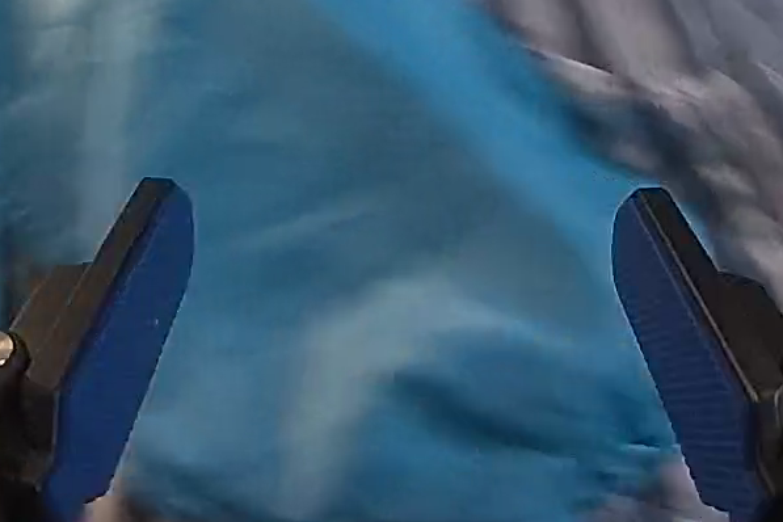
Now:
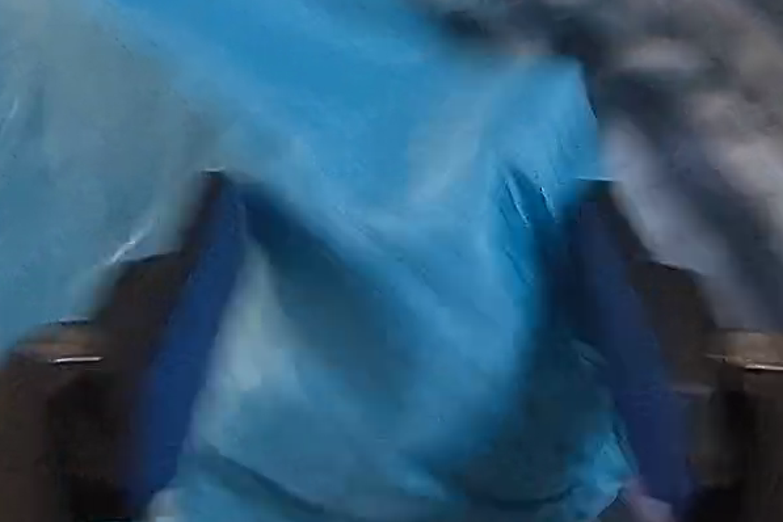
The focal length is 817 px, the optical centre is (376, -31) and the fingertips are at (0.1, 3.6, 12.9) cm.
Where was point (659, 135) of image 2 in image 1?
[715, 228]
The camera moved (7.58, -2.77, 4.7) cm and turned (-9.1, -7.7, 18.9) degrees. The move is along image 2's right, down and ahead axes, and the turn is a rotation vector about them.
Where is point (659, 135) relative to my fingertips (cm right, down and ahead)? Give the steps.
Same point in image 1: (715, 228)
Lens distortion: too large to triangulate
Depth by eye ≈ 13.6 cm
Right of the camera ≈ 5.0 cm
Down from the camera ≈ 2.9 cm
Offset = (right, down, depth) - fingertips = (5.0, 2.9, 13.6) - (0.1, 3.6, 12.9) = (4.9, -0.7, 0.7) cm
If I closed now, would that point be between the fingertips? maybe
